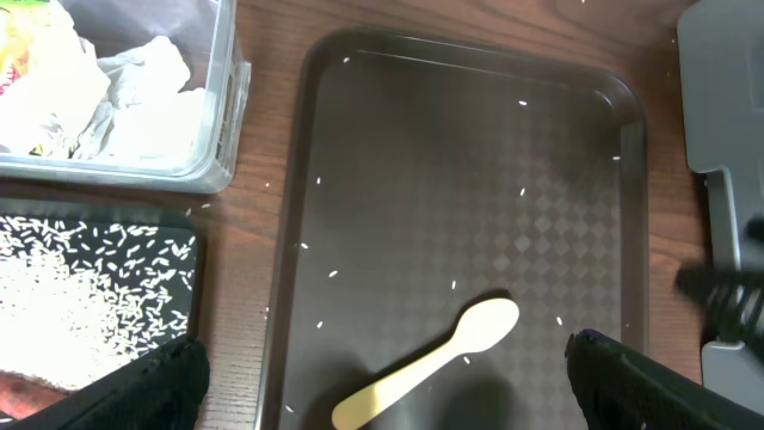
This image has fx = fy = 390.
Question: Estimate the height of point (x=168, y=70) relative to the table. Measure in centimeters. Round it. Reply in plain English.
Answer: Its height is 2 cm.

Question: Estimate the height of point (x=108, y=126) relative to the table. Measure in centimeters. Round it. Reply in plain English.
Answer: It's 3 cm up.

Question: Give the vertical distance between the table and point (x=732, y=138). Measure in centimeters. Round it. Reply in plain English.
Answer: Its height is 4 cm.

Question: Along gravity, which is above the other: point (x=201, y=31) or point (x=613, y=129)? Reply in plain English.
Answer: It's point (x=201, y=31).

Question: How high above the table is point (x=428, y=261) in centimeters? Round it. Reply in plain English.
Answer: Its height is 0 cm.

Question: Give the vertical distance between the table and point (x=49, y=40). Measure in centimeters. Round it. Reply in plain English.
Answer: It's 4 cm up.

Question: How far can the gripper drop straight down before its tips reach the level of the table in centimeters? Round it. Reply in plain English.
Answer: I'd estimate 20 cm.

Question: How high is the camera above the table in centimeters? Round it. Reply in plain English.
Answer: It's 30 cm up.

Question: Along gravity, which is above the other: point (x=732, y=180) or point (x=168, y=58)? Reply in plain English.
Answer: It's point (x=732, y=180).

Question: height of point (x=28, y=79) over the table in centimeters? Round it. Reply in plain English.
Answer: It's 3 cm up.

